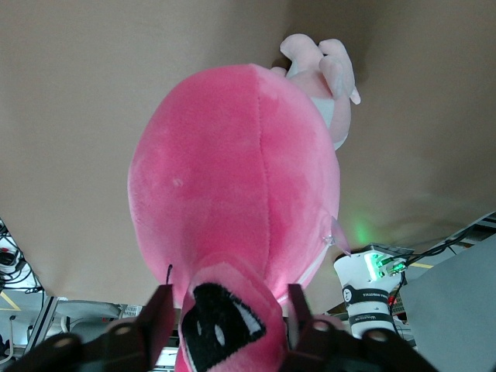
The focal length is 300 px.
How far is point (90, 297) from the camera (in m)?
1.240
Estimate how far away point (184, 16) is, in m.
0.393
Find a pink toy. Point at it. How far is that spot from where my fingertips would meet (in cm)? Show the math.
Where the fingertips would meet: at (230, 296), depth ≈ 16.4 cm
Pink toy: at (235, 170), depth ≈ 15.6 cm
Ahead = object depth - fingertip depth = 15.6 - 16.4 = -0.8 cm
Right of the fingertips ≈ 0.3 cm
Down from the fingertips ≈ -6.9 cm
Distance = sqrt(ahead^2 + right^2 + down^2) = sqrt((-0.8)^2 + 0.3^2 + (-6.9)^2) = 7.0 cm
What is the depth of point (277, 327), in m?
0.122
